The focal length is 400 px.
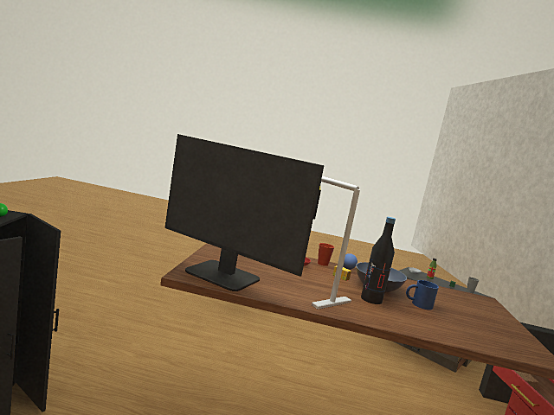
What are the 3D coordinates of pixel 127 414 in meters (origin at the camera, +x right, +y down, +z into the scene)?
(-0.684, 0.950, 1.825)

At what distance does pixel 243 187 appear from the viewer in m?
1.298

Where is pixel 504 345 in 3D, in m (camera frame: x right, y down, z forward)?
(0.704, 0.428, 1.234)

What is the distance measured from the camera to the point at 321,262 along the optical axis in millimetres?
1688

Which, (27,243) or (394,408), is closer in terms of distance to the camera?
(27,243)

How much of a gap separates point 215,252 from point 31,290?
86.0 cm

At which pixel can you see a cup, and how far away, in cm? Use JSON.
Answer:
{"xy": [325, 253], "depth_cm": 167.4}

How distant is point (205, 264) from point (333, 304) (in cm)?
47.3

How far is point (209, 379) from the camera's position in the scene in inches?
85.93

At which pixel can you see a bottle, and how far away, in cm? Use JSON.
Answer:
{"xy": [379, 265], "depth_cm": 134.8}

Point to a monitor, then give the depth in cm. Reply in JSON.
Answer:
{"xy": [242, 207], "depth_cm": 130.6}

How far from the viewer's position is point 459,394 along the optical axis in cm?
247.9

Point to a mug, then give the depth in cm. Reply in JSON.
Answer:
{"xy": [423, 294], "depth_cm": 140.5}

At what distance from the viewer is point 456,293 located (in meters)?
1.651

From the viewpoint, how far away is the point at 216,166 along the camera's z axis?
4.402ft

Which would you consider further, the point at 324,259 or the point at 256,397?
the point at 256,397

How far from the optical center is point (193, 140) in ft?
4.524

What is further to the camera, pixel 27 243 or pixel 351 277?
pixel 27 243

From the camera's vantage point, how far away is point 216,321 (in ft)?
9.286

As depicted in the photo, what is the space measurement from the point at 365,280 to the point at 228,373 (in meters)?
1.260

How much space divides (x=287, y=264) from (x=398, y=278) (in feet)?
1.813
